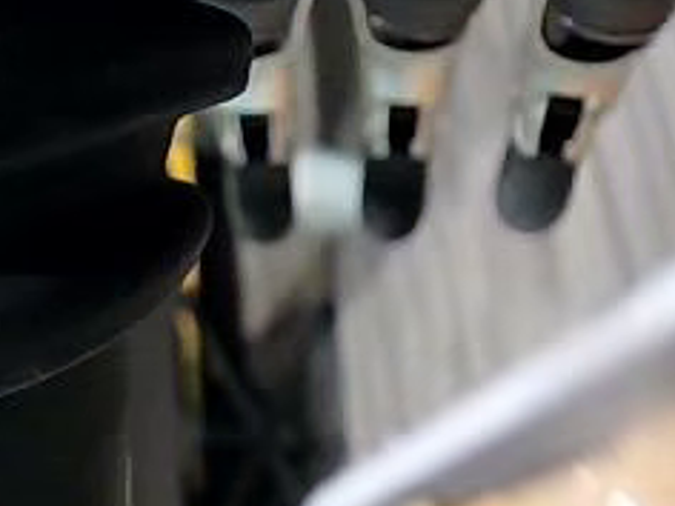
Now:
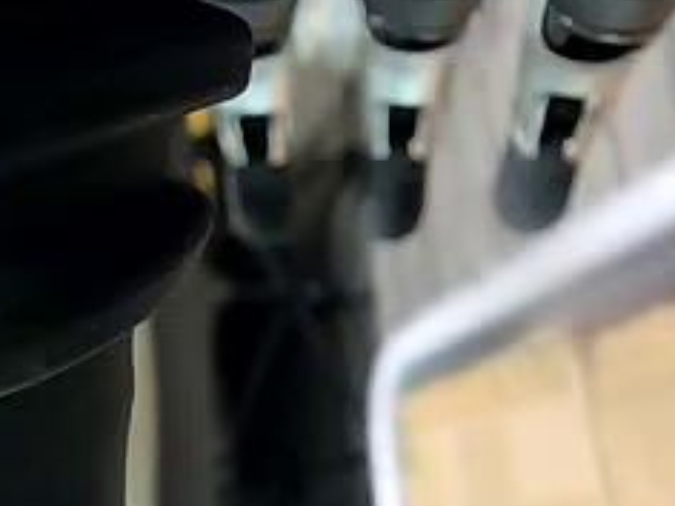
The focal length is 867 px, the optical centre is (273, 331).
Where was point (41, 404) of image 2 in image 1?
on the gripper
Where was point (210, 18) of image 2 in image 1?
on the gripper
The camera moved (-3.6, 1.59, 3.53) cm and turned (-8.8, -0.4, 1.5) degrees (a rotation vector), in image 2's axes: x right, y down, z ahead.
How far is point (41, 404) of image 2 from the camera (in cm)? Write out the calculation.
In image 1: it moves with the camera, so can't triangulate
Depth by eye: about 6.5 cm
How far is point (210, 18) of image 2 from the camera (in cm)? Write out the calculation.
In image 1: it moves with the camera, so can't triangulate
Depth by eye: about 6.6 cm
